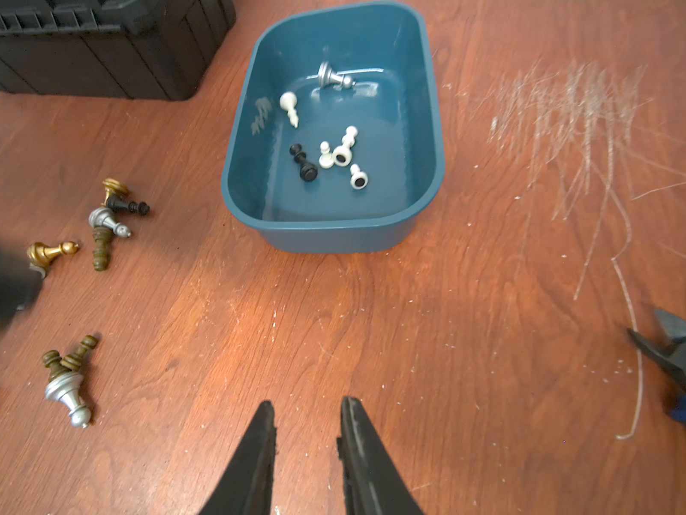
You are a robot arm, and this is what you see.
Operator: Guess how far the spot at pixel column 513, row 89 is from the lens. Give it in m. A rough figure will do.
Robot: about 0.32 m
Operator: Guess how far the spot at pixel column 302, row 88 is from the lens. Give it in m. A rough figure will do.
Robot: about 0.34 m
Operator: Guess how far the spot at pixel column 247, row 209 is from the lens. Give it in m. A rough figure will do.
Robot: about 0.24 m
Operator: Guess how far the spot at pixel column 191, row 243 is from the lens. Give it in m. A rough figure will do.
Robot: about 0.27 m
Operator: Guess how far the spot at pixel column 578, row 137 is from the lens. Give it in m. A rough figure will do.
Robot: about 0.29 m
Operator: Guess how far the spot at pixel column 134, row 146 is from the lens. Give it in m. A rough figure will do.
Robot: about 0.34 m
